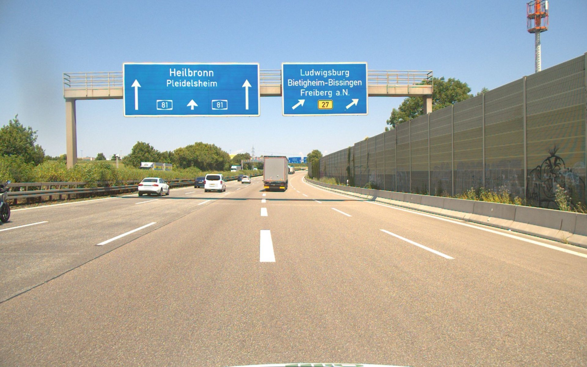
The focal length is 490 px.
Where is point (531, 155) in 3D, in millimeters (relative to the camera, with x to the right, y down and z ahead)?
(9276, -965, 19661)

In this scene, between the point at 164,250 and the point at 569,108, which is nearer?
the point at 164,250

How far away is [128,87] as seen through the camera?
33.6 meters

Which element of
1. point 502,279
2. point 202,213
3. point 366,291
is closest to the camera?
point 366,291

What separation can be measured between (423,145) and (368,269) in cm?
2578

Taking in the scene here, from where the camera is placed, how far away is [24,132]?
7049 cm

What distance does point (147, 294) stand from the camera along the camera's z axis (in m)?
6.54

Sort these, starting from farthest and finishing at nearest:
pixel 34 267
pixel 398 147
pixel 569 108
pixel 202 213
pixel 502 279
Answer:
pixel 398 147, pixel 202 213, pixel 569 108, pixel 34 267, pixel 502 279

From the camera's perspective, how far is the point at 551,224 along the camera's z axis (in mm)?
14761

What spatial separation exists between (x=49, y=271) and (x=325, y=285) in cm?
456

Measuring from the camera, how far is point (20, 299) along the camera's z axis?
6174 mm

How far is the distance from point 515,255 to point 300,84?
2548 centimetres

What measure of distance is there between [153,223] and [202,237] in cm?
419

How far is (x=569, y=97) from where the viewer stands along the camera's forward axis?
17.1m

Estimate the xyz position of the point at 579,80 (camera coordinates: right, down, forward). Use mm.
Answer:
(9382, -3177, 16476)

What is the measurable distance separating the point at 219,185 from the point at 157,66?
60.5ft

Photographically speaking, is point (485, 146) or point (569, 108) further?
point (485, 146)

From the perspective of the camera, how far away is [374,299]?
642cm

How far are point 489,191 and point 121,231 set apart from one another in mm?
16756

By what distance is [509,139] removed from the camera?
21.5 metres

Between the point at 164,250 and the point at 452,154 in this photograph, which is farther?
the point at 452,154

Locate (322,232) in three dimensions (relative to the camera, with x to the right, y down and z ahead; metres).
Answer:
(0.71, 1.47, 14.68)

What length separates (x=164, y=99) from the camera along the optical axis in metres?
33.7
